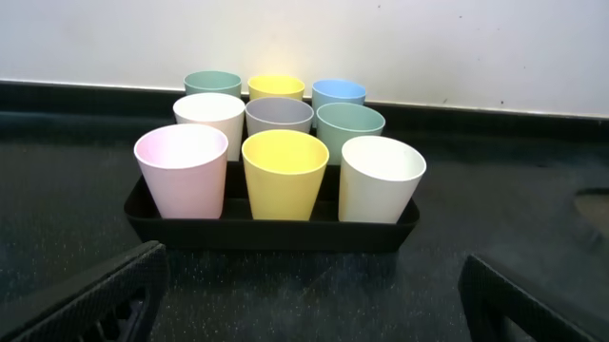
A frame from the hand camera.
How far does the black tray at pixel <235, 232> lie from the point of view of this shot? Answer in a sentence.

The distance between the camera and the black tray at pixel <235, 232> comes out to 264 mm.

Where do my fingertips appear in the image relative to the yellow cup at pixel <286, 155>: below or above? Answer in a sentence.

In the image, the fingertips are below the yellow cup at pixel <286, 155>.

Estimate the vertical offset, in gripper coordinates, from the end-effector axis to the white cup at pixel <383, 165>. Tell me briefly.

Shift 56 mm down.

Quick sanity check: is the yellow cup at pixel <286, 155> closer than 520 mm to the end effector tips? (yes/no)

Yes

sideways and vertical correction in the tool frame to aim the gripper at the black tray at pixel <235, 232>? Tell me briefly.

Go 63 mm to the left and 90 mm down.

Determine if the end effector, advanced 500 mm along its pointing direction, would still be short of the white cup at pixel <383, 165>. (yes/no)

No

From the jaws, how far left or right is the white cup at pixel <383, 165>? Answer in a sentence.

The horizontal offset in the image from the tool tip to the white cup at pixel <383, 165> is 71 mm to the right.

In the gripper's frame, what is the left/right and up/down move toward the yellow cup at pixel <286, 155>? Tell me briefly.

You'd move 24 mm to the left and 45 mm down.

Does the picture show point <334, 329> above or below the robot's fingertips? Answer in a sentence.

In the picture, point <334, 329> is below the robot's fingertips.

